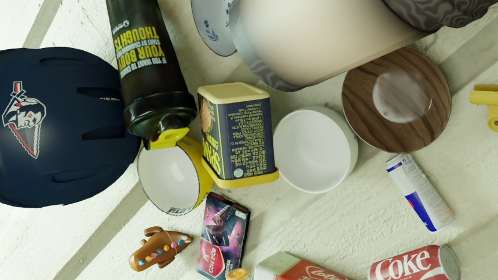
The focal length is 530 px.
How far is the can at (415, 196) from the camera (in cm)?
60.2
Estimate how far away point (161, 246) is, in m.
0.80
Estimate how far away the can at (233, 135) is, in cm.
66.3
